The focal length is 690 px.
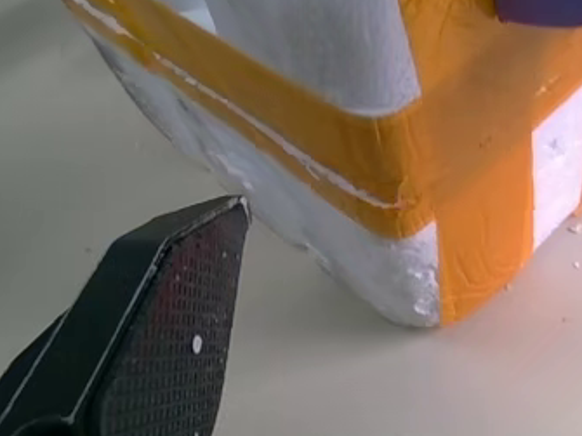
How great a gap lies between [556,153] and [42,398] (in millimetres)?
228

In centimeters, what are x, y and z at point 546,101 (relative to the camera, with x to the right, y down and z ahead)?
(8.6, -3.9, 22.0)

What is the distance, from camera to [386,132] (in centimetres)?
17.1

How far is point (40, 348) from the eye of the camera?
69mm

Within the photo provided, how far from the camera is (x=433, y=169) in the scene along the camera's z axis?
0.192 meters

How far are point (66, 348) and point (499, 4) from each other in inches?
5.21

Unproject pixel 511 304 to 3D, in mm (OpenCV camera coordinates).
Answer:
(93, 37, 281)

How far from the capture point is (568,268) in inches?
11.21

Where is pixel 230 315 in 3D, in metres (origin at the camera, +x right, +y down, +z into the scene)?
(-0.008, 0.013, 0.097)

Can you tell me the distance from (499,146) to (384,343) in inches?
4.12

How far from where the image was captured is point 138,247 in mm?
78

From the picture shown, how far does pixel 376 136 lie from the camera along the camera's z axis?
0.568ft

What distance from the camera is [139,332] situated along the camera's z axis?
68mm

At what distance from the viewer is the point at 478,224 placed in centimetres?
23.6

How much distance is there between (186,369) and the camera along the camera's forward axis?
8.1 cm
